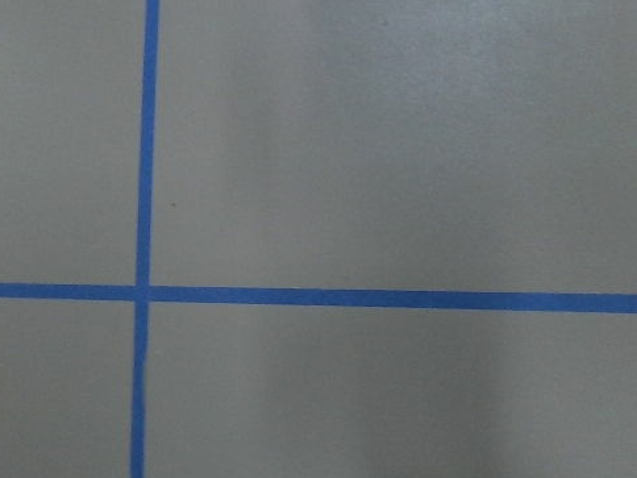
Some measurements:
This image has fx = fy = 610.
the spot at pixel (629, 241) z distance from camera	341 mm
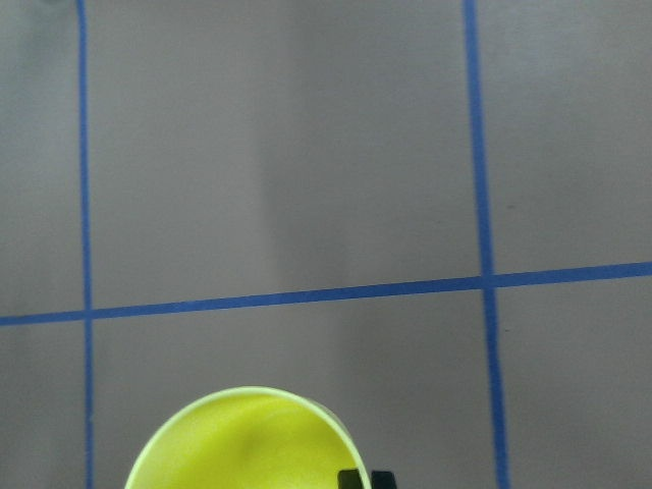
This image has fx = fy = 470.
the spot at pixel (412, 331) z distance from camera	390 mm
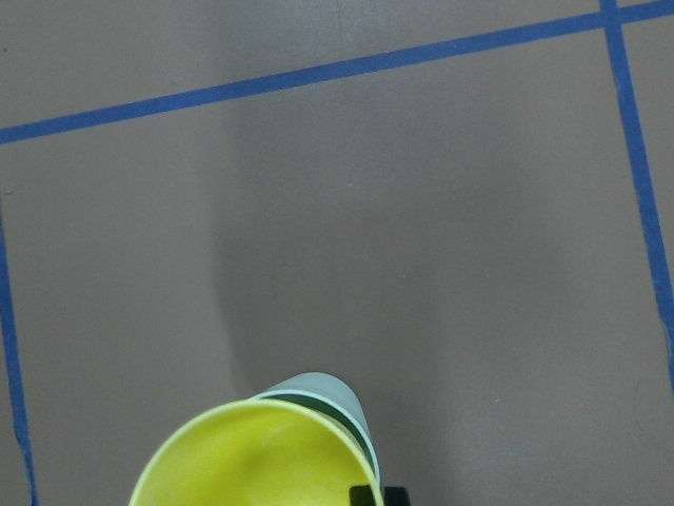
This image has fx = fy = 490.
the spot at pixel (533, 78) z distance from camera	295 mm
